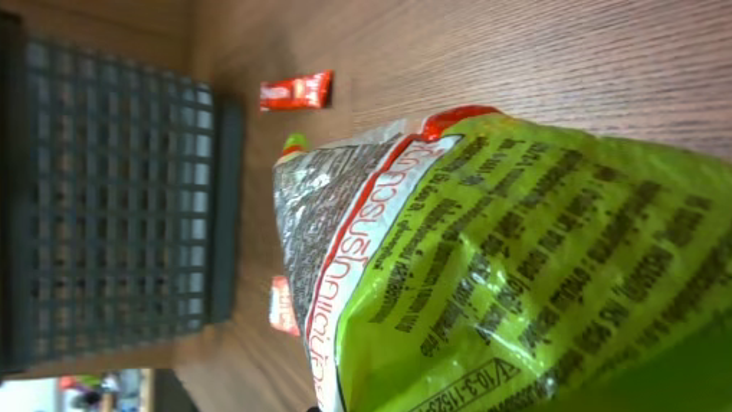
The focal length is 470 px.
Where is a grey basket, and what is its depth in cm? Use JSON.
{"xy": [101, 146], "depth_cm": 52.8}
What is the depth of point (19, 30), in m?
0.467
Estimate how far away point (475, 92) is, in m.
0.271
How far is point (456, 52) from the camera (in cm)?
28.4
